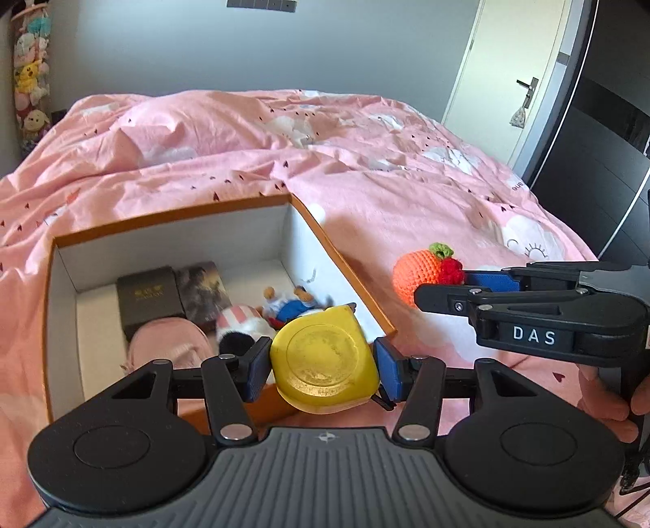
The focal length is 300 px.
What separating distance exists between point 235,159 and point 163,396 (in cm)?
57.1

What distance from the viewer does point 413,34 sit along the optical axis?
5.593ft

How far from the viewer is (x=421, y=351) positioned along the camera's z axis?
313 mm

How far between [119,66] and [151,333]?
78.81 inches

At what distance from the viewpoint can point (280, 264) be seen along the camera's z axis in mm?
435

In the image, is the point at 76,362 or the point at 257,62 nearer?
the point at 76,362

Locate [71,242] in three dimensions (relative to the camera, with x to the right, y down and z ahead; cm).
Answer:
(-27.2, -3.1, 23.8)

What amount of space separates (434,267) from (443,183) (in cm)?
50.9

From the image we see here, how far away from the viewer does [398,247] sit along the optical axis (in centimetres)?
37.2

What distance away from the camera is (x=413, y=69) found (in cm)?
193.2

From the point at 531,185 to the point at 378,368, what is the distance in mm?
2309

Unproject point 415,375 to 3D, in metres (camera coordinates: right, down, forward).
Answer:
(0.032, 0.037, 0.101)

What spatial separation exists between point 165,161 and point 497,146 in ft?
7.325

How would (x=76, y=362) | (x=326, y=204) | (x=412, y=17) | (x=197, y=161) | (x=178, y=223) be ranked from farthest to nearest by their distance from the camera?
1. (x=412, y=17)
2. (x=197, y=161)
3. (x=326, y=204)
4. (x=178, y=223)
5. (x=76, y=362)

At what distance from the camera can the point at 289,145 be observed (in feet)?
2.174

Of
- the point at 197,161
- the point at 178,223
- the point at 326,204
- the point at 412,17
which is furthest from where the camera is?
the point at 412,17

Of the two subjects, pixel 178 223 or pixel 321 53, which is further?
pixel 321 53

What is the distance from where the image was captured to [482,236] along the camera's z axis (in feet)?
1.260

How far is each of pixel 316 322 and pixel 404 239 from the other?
271 millimetres

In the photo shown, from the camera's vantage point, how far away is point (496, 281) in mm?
193

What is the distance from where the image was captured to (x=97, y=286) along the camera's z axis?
294 millimetres

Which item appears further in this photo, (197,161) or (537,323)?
(197,161)

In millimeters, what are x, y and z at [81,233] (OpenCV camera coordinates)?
(-258, -40, 241)
